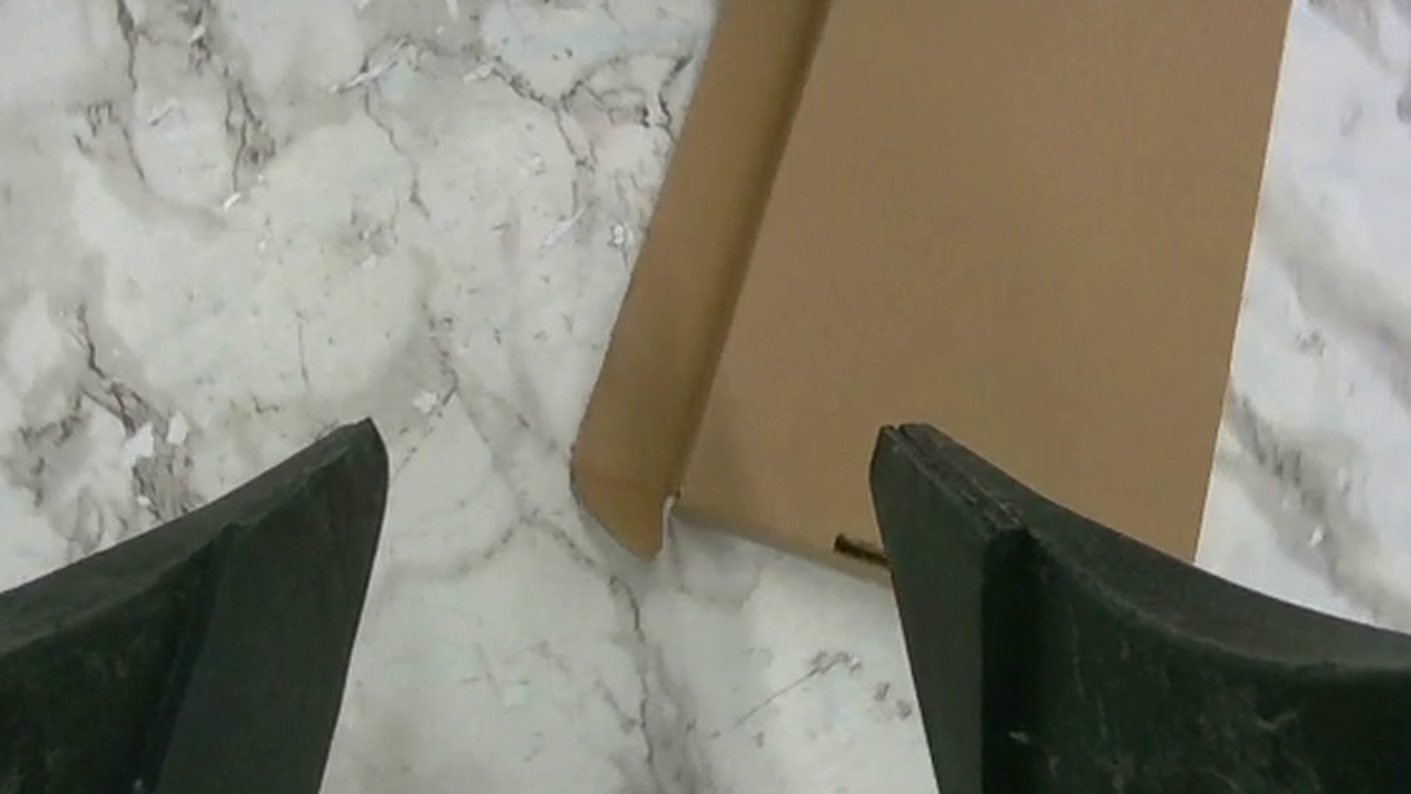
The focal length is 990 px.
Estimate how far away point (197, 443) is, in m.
0.269
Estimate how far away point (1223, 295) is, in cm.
26.5
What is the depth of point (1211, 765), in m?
0.061
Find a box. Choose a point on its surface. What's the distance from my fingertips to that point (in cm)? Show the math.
Where the fingertips would meet: at (630, 442), depth ~ 14.9 cm
Box: at (957, 202), depth ~ 26.6 cm
Ahead = object depth - fingertip depth = 26.6 - 14.9 = 11.7 cm
Right of the fingertips ~ 8.3 cm
Down from the fingertips ~ -5.0 cm
Distance = sqrt(ahead**2 + right**2 + down**2) = sqrt(11.7**2 + 8.3**2 + (-5.0)**2) = 15.2 cm
